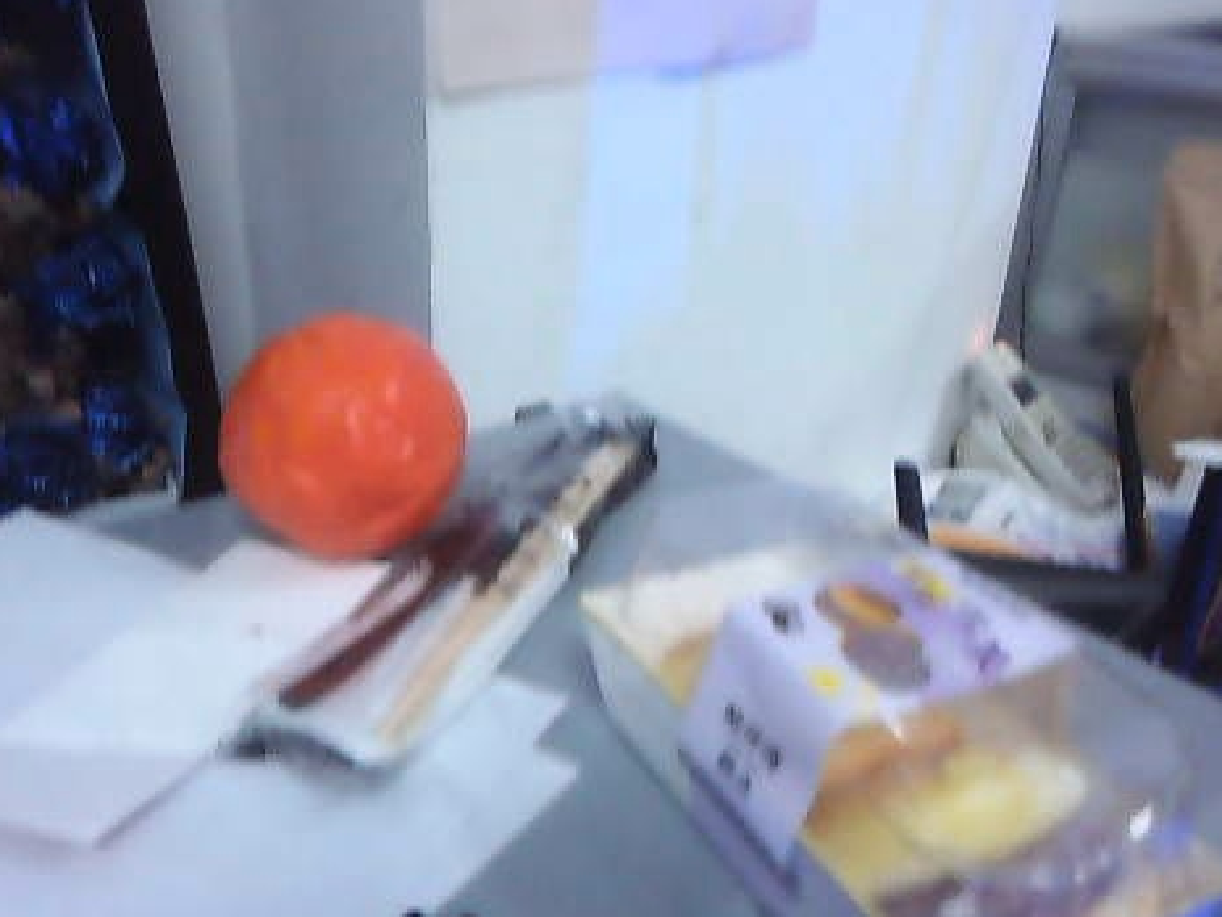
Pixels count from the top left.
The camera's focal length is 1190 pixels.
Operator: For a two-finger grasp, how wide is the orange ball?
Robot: It's about 7.2 centimeters across.
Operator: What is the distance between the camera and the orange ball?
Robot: About 35.0 centimeters.
